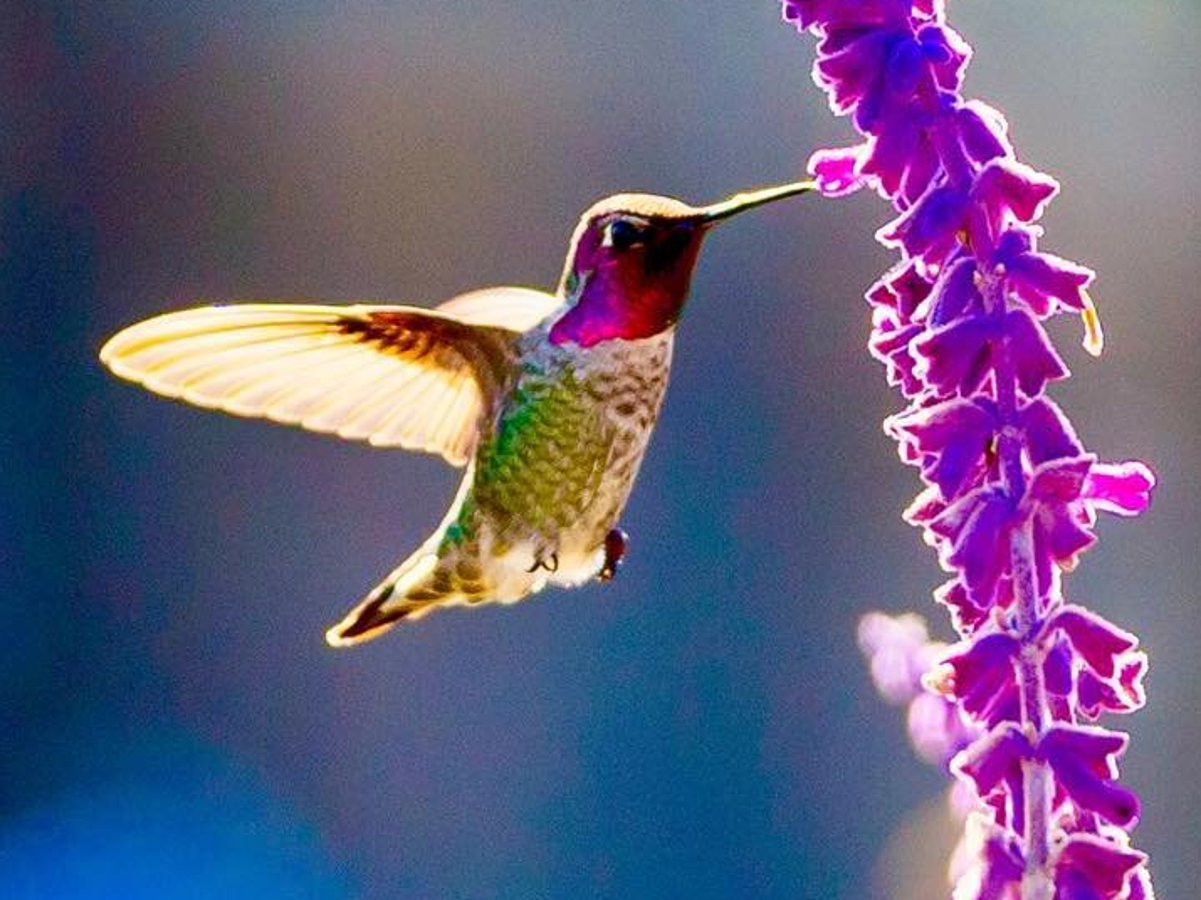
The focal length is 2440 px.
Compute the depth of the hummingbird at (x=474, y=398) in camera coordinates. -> Approximately 0.381m.
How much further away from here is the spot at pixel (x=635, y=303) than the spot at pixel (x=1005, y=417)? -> Approximately 0.091m.
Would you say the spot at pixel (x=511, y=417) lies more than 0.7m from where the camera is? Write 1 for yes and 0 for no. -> 0
